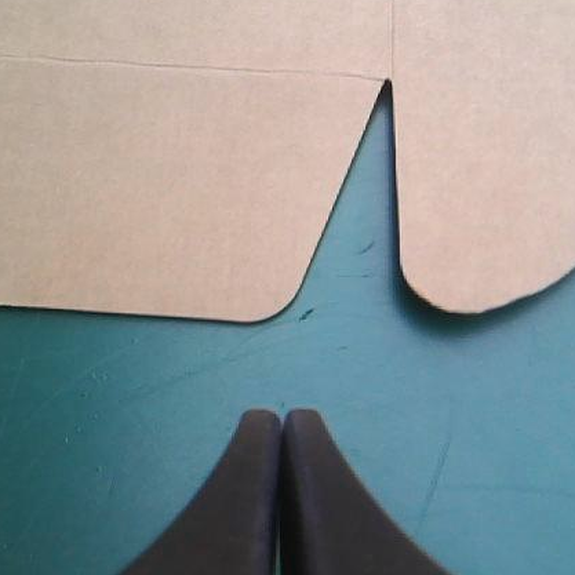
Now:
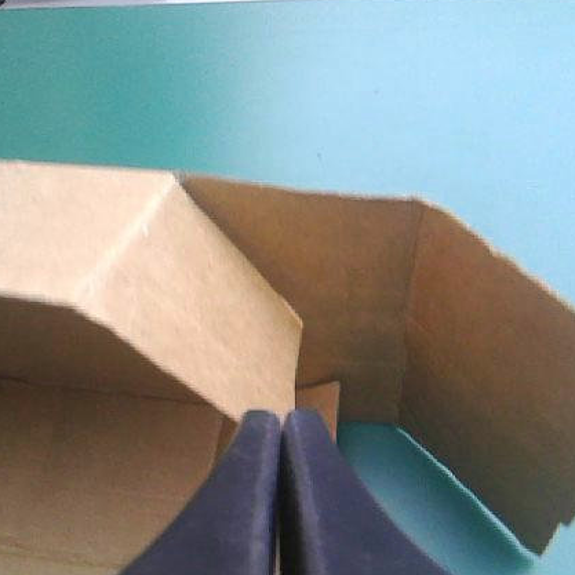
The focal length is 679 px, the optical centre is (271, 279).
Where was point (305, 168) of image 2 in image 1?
out of view
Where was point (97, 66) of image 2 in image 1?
out of view
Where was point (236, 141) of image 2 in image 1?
out of view
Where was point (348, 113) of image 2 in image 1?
out of view
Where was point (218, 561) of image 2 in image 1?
on the gripper
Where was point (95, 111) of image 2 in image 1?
out of view
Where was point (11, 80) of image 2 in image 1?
out of view
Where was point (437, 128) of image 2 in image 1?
out of view
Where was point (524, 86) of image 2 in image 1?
out of view
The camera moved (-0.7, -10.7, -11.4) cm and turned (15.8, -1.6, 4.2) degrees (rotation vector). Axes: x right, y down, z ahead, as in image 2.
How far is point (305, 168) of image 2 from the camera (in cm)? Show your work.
In image 1: out of view, so can't triangulate
Depth by eye ≈ 51.1 cm
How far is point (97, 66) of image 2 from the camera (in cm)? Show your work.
In image 1: out of view, so can't triangulate
Depth by eye ≈ 61.3 cm
